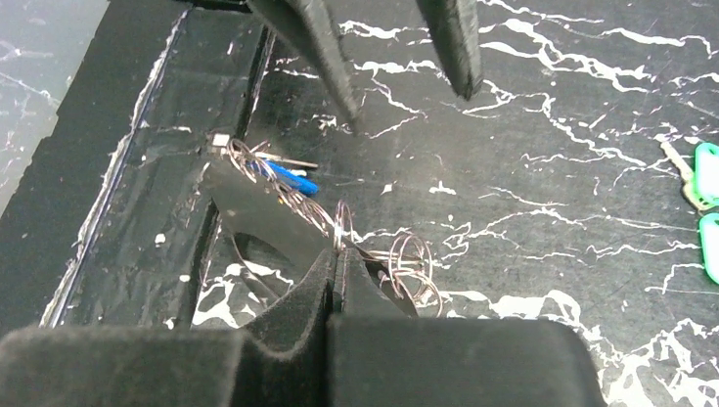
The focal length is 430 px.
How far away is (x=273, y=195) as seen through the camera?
0.180m

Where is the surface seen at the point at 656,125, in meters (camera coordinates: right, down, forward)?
(0.210, -0.055, 0.296)

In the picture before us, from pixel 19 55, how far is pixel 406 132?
280 millimetres

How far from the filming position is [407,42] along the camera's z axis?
12.55 inches

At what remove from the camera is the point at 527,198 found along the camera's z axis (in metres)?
0.269

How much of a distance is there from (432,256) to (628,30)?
0.252 meters

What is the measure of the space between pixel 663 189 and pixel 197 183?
0.302m

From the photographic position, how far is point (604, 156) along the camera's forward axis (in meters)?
0.284

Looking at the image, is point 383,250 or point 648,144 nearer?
point 383,250

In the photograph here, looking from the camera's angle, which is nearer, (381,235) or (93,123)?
(381,235)

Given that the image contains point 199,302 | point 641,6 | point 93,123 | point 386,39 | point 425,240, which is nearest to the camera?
point 199,302

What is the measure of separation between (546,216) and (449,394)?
0.259 m

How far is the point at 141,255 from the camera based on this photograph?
0.247 metres

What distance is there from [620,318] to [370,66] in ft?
0.749

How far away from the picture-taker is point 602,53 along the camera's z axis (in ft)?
1.057

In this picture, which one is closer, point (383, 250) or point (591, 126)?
point (383, 250)

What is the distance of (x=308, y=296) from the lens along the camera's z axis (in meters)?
0.098

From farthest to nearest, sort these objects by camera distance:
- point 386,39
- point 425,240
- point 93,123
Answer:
1. point 386,39
2. point 93,123
3. point 425,240

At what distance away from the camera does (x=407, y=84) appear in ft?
0.993

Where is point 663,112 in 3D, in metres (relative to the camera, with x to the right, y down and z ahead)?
(0.219, -0.066, 0.301)

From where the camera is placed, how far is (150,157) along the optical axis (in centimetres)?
27.3

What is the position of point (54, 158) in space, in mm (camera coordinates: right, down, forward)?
(-193, -29, 267)

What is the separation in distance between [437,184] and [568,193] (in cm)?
8.5
